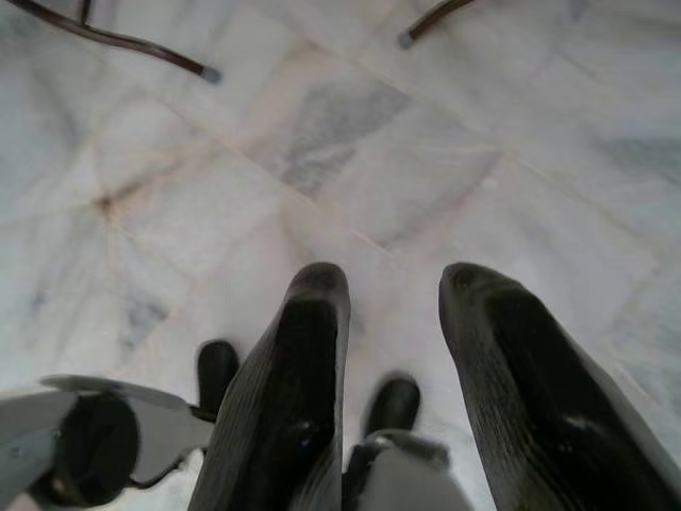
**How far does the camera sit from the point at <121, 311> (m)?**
0.745 m

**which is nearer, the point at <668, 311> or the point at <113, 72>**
the point at <668, 311>

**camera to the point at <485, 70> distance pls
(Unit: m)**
0.739 m

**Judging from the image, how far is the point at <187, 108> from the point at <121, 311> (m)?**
0.400 m

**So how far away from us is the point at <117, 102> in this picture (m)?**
0.864 m

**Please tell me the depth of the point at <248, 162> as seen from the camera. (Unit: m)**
0.766 m

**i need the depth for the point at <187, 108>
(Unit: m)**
0.827 m

